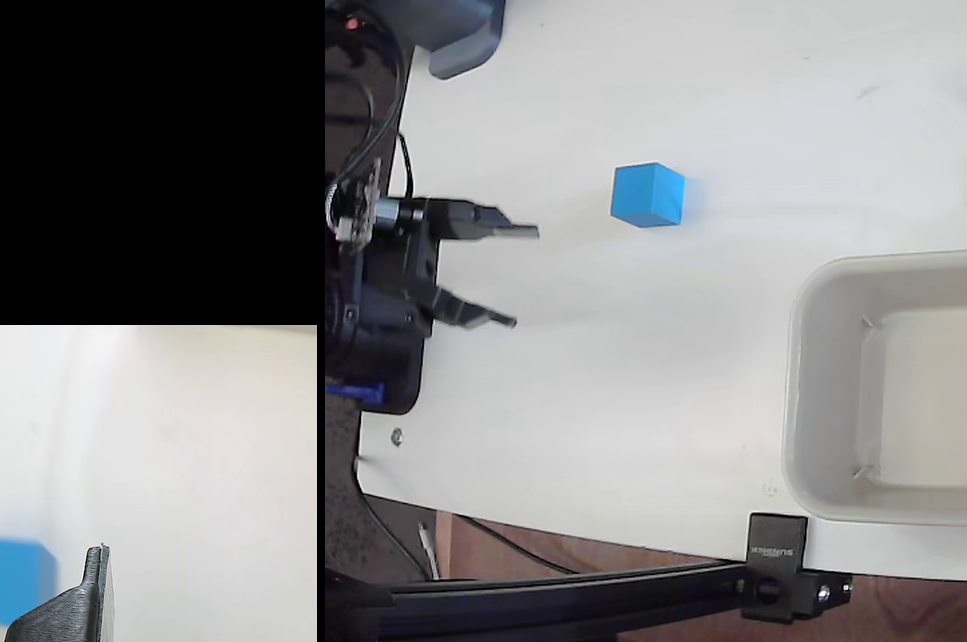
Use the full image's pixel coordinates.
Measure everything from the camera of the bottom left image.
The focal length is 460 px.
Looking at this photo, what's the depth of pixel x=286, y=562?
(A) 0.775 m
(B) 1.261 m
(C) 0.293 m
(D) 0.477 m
C
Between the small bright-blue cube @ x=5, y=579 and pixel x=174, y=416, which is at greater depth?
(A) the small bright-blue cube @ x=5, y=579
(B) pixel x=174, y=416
B
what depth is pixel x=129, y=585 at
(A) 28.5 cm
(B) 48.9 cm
A
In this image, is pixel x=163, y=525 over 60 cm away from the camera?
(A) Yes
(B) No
B
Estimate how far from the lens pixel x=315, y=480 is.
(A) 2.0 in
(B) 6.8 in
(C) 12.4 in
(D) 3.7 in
C
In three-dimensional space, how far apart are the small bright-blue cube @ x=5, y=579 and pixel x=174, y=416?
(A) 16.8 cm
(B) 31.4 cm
A
